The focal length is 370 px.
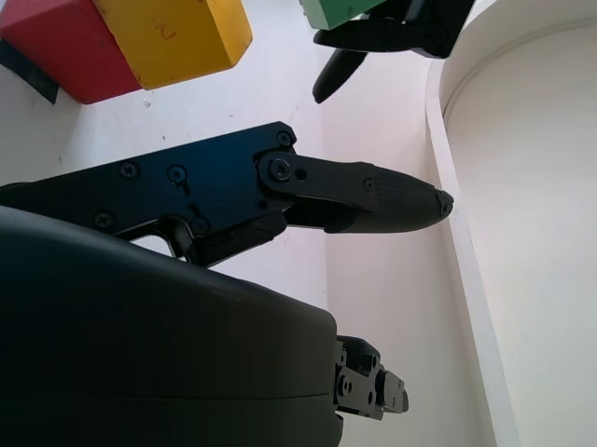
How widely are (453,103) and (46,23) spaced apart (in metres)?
1.110

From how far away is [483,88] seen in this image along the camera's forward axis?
107.4cm

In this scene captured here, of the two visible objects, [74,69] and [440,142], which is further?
[440,142]

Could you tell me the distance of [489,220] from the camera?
2.863ft

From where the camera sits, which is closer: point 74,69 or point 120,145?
point 74,69

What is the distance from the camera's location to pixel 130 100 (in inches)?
9.40

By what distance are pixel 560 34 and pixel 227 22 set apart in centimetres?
125.6

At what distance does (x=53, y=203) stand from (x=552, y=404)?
84.7cm

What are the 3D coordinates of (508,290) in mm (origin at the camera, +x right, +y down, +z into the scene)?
(433, 141, 779)

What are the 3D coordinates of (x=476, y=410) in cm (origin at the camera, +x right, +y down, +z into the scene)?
(30.3, 33.2, 64.7)

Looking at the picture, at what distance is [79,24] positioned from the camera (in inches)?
6.16

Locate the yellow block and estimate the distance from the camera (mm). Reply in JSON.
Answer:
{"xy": [173, 32], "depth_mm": 160}

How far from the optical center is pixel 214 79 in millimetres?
360

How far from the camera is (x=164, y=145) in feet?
0.886

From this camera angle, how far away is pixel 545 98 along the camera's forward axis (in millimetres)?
983

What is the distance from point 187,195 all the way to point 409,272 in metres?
0.757

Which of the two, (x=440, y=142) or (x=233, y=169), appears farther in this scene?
(x=440, y=142)

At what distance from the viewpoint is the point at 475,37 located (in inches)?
40.22
